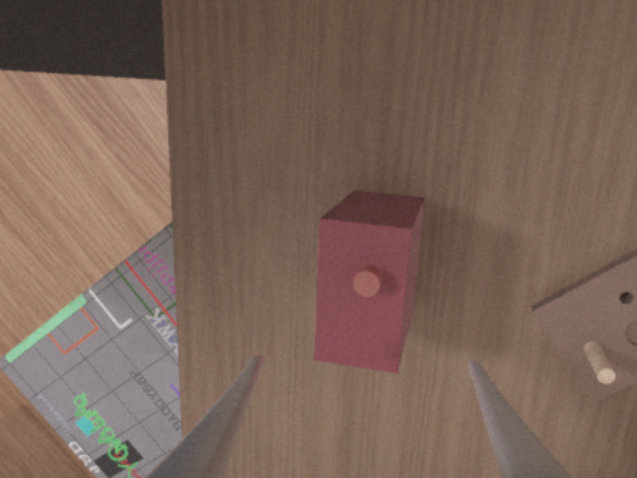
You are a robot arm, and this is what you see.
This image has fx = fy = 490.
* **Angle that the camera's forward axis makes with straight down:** 23°
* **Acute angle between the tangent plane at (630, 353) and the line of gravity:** 89°
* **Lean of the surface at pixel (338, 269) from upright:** 90°
